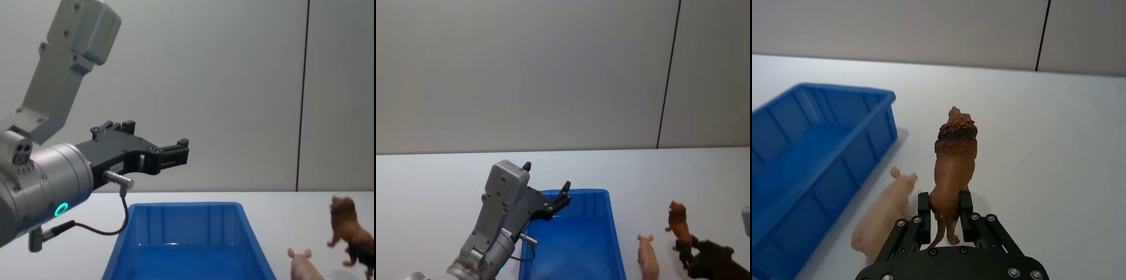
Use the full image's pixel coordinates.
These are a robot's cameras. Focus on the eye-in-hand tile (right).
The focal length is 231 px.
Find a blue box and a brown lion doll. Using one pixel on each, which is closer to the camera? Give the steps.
Blue box: pixel (877, 137), depth: about 30.1 cm
Brown lion doll: pixel (954, 157), depth: about 16.5 cm
Comparison: 16.5 < 30.1
Closer: brown lion doll
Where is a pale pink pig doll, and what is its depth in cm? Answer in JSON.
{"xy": [883, 216], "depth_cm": 19.5}
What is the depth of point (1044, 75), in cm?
46.4
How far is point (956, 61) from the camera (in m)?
0.533
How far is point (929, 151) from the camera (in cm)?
32.6
